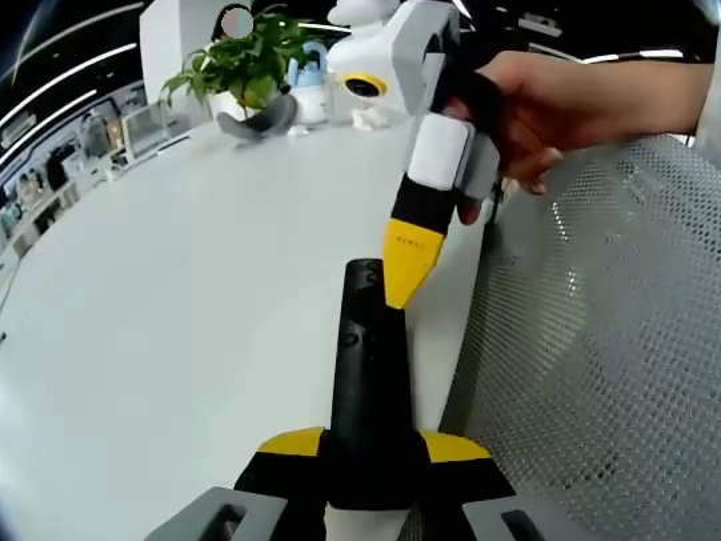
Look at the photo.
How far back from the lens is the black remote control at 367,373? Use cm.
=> Roughly 11.7 centimetres from the viewpoint.
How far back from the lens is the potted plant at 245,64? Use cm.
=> Roughly 45.5 centimetres from the viewpoint.
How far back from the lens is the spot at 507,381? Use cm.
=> Roughly 13.7 centimetres from the viewpoint.
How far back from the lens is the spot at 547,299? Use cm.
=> Roughly 14.9 centimetres from the viewpoint.
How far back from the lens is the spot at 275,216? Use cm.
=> Roughly 27.5 centimetres from the viewpoint.
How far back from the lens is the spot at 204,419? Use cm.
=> Roughly 12.6 centimetres from the viewpoint.
